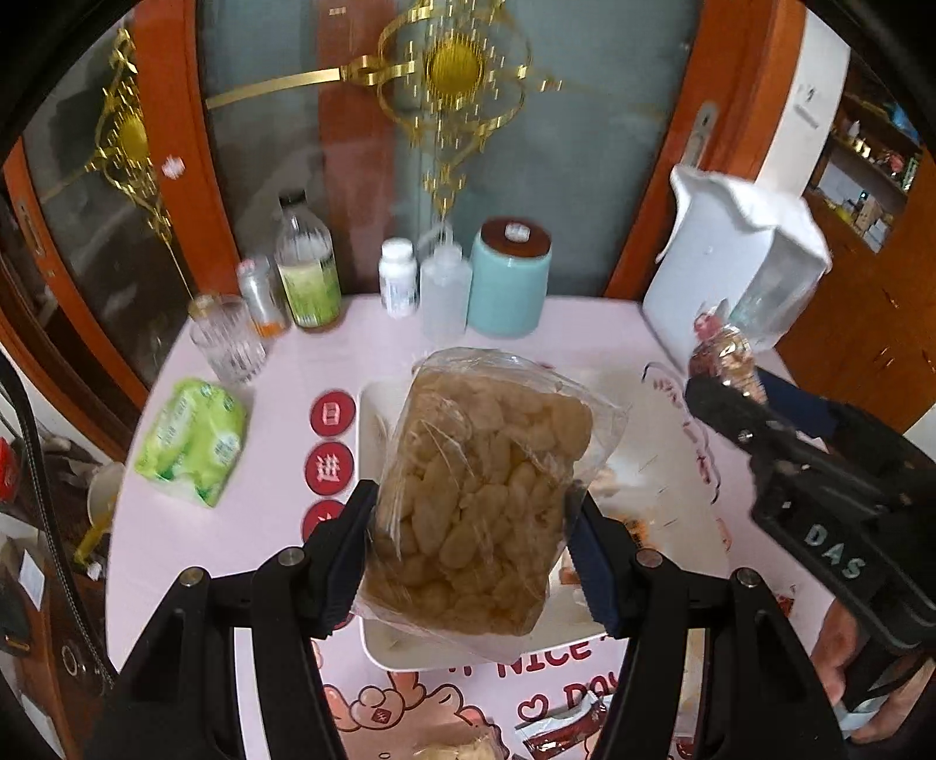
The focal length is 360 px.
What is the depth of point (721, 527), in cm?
34.5
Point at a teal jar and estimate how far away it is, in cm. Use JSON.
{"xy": [512, 252], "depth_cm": 38.8}
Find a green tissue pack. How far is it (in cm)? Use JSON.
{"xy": [193, 444], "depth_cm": 30.5}
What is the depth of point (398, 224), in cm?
45.3
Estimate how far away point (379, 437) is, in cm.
35.3
